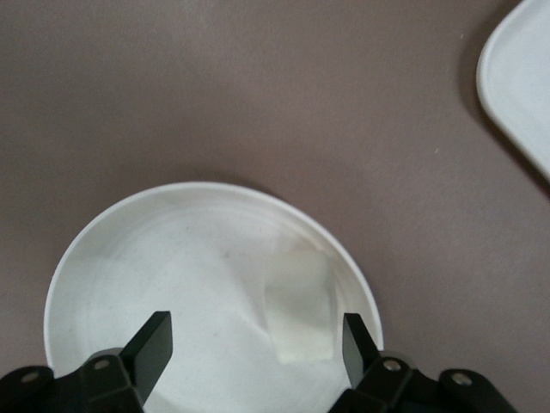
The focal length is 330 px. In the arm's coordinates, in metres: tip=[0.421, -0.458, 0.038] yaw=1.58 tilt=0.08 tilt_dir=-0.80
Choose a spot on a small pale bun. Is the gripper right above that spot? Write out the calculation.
Small pale bun: pixel (298, 310)
Spot straight below the gripper: (264, 305)
Error right in the picture ≈ 0.020 m
Error up in the picture ≈ -0.001 m
Picture right, in the arm's axes = (cos(yaw), sin(yaw)) = (cos(1.58), sin(1.58)) = (-0.009, 1.000)
Picture up, in the arm's axes = (-sin(yaw), cos(yaw)) = (-1.000, -0.009)
Move = error right × picture right + error up × picture up = 0.020 × (-0.009, 1.000) + (-0.001) × (-1.000, -0.009) = (0.001, 0.020) m
Goal = tip + move = (0.421, -0.458) + (0.001, 0.020) = (0.422, -0.438) m
Length of the move = √(0.001² + 0.020²) = 0.02002 m
Lined up (within 0.02 m)? 0.02002 ≥ 0.02, so no
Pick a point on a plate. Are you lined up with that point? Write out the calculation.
Plate: pixel (172, 258)
Spot straight below the gripper: (264, 305)
Error right in the picture ≈ -0.056 m
Error up in the picture ≈ 0.029 m
Picture right, in the arm's axes = (cos(yaw), sin(yaw)) = (cos(1.58), sin(1.58)) = (-0.009, 1.000)
Picture up, in the arm's axes = (-sin(yaw), cos(yaw)) = (-1.000, -0.009)
Move = error right × picture right + error up × picture up = -0.056 × (-0.009, 1.000) + 0.029 × (-1.000, -0.009) = (-0.028, -0.056) m
Goal = tip + move = (0.421, -0.458) + (-0.028, -0.056) = (0.393, -0.514) m
Length of the move = √((-0.028)² + (-0.056)²) = 0.063 m
Lined up (within 0.02 m)? 0.063 ≥ 0.02, so no
